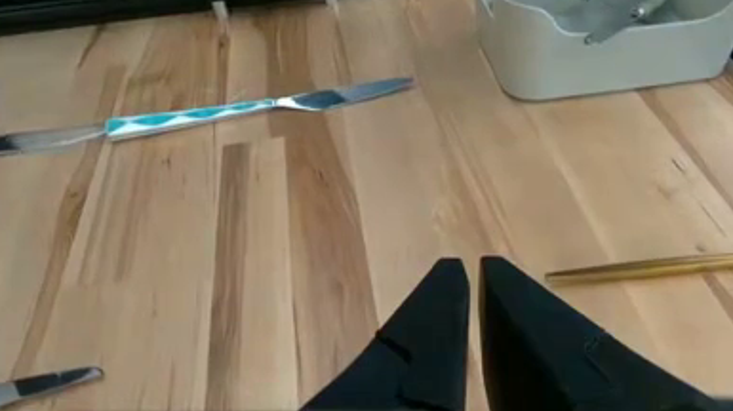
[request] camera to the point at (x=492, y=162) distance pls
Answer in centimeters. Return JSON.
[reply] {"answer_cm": 41.1}
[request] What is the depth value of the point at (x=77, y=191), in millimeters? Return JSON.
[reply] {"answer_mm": 427}
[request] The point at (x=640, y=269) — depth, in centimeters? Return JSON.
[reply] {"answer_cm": 33.4}
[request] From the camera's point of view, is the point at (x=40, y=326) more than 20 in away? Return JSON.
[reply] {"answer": false}
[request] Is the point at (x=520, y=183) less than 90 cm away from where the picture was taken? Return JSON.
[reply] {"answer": true}
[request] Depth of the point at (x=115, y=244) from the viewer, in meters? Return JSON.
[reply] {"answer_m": 0.388}
